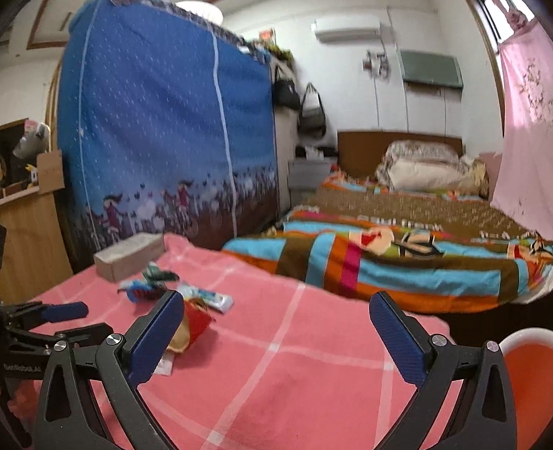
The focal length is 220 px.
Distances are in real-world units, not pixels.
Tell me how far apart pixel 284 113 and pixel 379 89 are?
1.114 m

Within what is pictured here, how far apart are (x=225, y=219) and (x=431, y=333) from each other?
113.9cm

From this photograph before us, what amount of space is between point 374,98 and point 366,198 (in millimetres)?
1444

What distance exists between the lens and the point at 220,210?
117.3 cm

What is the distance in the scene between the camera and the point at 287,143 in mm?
2096

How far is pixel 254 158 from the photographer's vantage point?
4.772ft

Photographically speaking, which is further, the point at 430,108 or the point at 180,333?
the point at 430,108

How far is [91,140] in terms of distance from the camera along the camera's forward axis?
1.760 feet

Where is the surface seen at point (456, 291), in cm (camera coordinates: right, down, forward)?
(41.5, 15.2, 37.2)

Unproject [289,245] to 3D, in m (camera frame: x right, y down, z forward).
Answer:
(0.033, 0.050, 0.548)

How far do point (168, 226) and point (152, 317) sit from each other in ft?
2.945

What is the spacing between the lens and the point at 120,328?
18.6cm

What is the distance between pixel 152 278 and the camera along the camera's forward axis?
0.792 feet

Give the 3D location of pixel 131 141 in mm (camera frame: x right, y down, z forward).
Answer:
(-549, -320, 673)

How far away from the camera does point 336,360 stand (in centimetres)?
16.0

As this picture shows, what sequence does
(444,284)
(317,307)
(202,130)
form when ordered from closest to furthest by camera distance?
(317,307) → (444,284) → (202,130)

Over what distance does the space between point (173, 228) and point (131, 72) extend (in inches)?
27.93

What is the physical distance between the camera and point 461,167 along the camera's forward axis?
4.457 ft

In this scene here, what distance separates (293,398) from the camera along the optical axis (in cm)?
12.6

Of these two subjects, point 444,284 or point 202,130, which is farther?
point 202,130

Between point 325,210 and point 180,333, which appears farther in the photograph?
point 325,210

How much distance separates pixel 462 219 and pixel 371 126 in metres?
1.655

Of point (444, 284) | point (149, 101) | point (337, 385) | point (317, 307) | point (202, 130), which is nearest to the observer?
point (337, 385)
